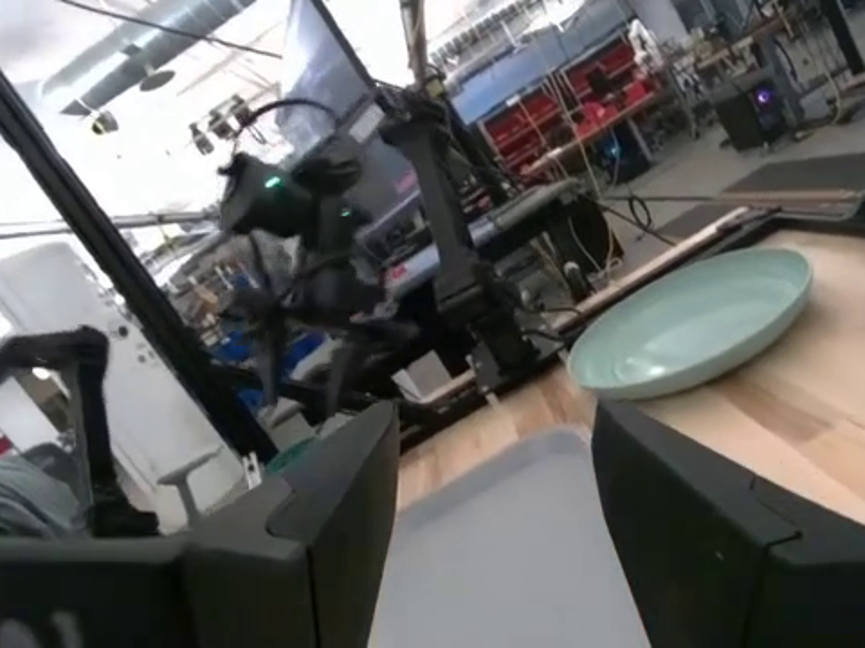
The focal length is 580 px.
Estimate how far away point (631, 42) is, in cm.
457.7
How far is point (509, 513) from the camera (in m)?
0.52
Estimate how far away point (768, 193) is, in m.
3.59
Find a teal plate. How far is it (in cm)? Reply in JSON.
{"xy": [707, 317], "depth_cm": 63.3}
